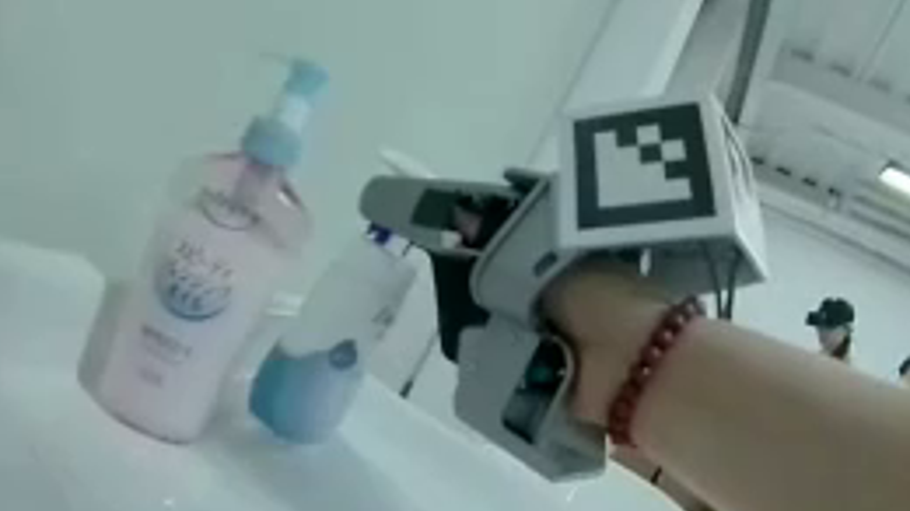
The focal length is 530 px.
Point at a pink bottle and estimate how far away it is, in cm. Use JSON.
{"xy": [190, 302], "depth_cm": 22.1}
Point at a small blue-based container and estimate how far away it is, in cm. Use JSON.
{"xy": [302, 376], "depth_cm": 28.0}
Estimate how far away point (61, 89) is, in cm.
34.5
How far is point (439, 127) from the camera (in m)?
0.849
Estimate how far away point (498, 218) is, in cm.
23.3
